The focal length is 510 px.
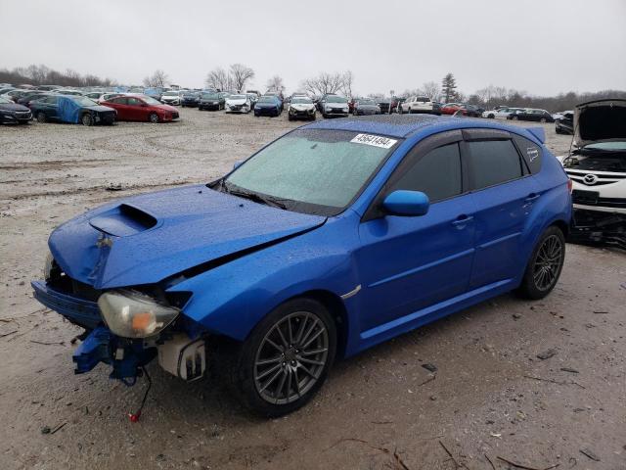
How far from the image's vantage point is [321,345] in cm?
308

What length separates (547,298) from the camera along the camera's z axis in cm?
499

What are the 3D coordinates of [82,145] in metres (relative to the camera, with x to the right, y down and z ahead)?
(-7.74, -3.01, 17.09)

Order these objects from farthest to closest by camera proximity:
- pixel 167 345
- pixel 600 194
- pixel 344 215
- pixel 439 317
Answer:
pixel 600 194 > pixel 439 317 > pixel 344 215 > pixel 167 345

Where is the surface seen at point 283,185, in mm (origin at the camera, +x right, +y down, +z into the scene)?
(-214, -355, 3652)

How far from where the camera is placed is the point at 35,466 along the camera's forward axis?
2.56m

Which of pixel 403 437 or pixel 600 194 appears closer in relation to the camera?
pixel 403 437

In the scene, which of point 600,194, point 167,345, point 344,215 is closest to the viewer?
point 167,345

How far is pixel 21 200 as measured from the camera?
28.1 feet

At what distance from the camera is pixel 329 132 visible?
13.3 feet

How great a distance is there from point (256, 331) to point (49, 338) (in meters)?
2.10

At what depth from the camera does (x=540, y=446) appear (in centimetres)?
282

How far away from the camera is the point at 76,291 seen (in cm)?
302

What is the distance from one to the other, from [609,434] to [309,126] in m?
3.07

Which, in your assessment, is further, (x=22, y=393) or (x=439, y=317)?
(x=439, y=317)

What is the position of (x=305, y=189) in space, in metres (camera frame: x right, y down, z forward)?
(-0.05, -0.31, 3.52)

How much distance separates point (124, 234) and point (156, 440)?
1.16 meters

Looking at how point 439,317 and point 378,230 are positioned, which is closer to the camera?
point 378,230

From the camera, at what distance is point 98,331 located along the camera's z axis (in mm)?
2674

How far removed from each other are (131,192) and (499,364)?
7761 mm

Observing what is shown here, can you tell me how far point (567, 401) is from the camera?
10.7 feet

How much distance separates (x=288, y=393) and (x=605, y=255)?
5452mm

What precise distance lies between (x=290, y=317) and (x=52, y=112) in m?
26.9
